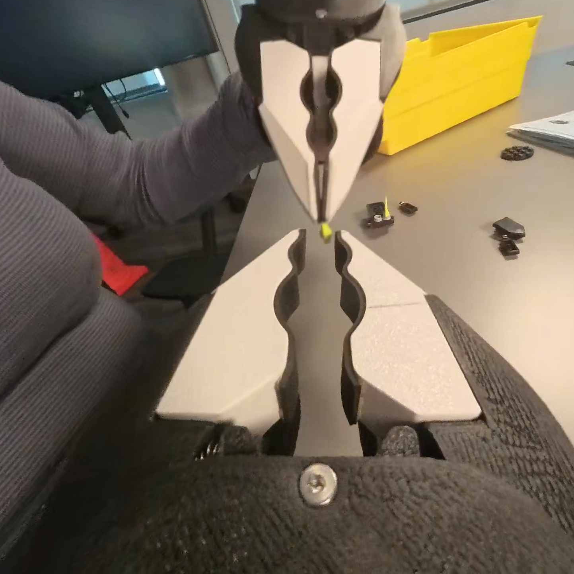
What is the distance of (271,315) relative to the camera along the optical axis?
0.090 m

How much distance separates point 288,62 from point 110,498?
178mm

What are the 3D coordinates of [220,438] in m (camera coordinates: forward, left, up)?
(0.067, 0.012, -0.029)

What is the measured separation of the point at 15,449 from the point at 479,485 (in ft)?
0.973

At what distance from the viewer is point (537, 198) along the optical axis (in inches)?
10.08

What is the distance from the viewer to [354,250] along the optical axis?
11.5 cm

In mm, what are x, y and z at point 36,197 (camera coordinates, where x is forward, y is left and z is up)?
(273, 194, 74)

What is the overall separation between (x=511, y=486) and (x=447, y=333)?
0.035 m

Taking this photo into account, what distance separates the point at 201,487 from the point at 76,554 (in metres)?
0.017

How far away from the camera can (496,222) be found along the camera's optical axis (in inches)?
9.32

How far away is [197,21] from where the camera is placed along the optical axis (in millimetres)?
1199

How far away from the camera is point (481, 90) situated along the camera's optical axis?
410 millimetres

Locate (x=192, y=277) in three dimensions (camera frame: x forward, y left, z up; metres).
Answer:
(0.541, 0.146, 0.020)

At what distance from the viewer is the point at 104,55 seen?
1317mm

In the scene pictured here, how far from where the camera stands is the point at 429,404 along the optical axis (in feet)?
0.213

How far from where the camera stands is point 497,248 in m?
0.228

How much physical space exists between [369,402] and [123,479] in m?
0.047
